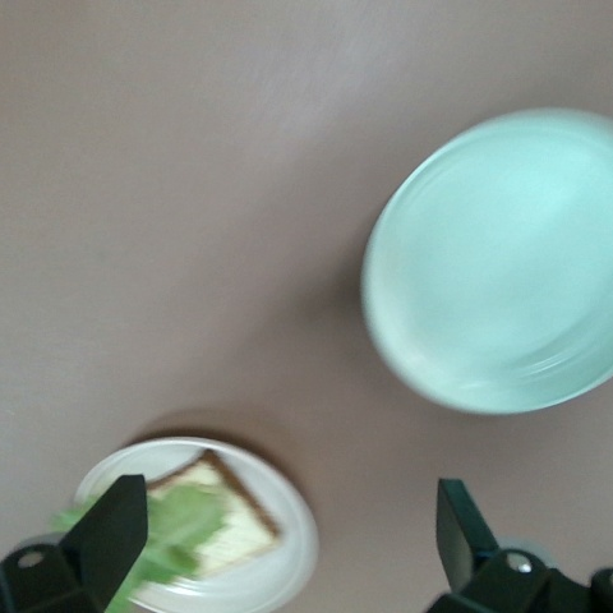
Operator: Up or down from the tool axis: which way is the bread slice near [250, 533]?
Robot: Down.
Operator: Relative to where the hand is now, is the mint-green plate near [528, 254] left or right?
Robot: Right.
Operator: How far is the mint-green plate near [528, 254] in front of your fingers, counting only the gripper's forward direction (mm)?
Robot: 179 mm.
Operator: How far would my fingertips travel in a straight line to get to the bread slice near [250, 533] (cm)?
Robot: 29.3 cm.
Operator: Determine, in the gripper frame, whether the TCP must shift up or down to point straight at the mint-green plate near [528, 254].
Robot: Up.
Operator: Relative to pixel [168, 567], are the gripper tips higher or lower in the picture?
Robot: Higher.
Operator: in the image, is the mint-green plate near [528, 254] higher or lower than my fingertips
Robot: Higher.
